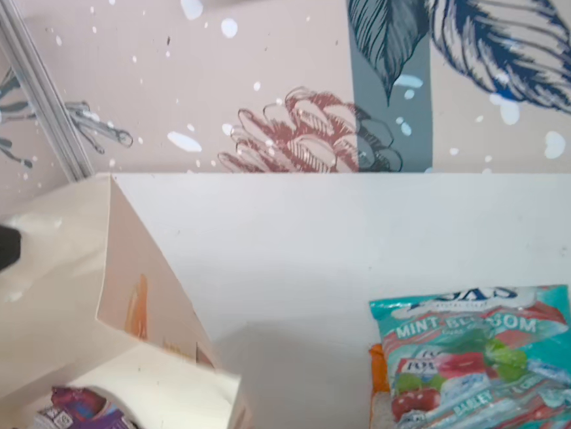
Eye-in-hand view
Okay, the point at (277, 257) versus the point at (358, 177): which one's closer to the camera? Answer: The point at (277, 257).
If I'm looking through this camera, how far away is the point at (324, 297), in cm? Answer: 48.9 cm.
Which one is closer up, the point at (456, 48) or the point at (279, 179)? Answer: The point at (456, 48).
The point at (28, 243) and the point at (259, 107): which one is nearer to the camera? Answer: The point at (28, 243).
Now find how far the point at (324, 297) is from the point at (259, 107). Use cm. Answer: 30.2 cm.
